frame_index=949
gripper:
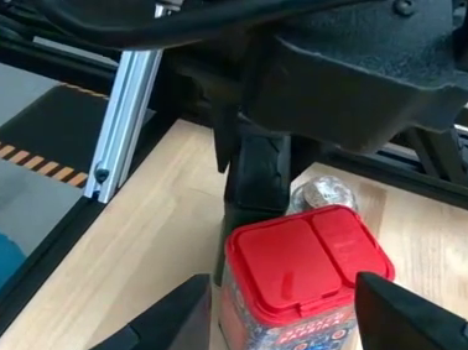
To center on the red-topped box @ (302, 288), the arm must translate right.
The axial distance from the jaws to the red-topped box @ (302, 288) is 0.04 metres.
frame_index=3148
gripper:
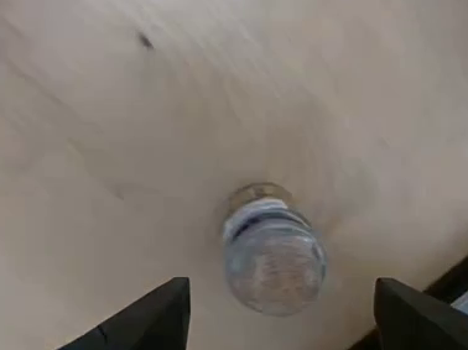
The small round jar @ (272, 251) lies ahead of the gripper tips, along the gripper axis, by 0.04 metres.
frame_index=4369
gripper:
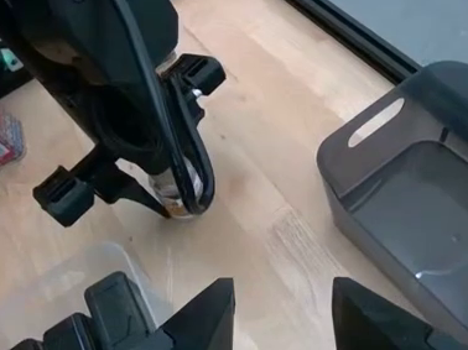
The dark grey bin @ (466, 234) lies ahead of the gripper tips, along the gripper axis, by 0.20 metres.
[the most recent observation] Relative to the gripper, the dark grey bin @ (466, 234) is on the right.
